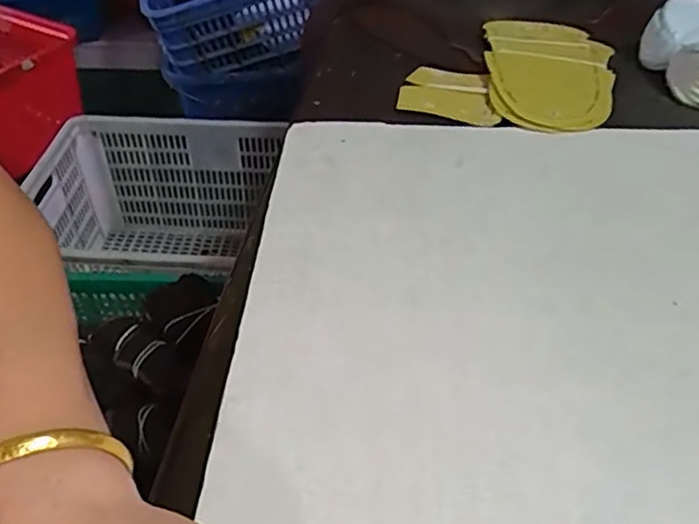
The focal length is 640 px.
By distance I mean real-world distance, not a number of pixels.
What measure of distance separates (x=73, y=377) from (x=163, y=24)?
137.5 cm

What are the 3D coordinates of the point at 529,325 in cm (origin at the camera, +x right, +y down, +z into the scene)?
(9.7, 3.4, 35.0)

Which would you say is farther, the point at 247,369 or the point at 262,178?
the point at 262,178

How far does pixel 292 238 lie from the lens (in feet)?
1.30

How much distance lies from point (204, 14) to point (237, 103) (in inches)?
8.58

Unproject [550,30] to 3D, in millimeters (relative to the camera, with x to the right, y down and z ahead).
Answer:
(186, -215, 604)

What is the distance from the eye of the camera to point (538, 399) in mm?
317

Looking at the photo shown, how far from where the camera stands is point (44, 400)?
236 millimetres

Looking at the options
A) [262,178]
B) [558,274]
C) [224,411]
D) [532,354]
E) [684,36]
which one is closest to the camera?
[224,411]

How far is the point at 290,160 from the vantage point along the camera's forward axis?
0.46 metres

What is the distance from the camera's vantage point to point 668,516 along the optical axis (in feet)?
0.90

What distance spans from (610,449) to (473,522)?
75 mm

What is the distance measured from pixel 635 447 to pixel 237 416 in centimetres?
18.3

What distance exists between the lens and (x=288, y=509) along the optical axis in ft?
0.89

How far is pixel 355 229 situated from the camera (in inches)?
15.86

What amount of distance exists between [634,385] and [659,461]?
0.138 ft

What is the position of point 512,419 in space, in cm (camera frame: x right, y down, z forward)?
(7.8, 7.5, 31.0)

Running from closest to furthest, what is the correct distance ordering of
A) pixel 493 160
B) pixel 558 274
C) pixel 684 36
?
pixel 558 274, pixel 493 160, pixel 684 36

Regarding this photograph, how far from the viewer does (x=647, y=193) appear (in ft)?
1.42

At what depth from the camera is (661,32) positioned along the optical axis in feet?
1.84

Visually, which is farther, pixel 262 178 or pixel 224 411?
pixel 262 178

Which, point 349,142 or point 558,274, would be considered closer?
point 558,274

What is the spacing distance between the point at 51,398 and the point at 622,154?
1.336ft
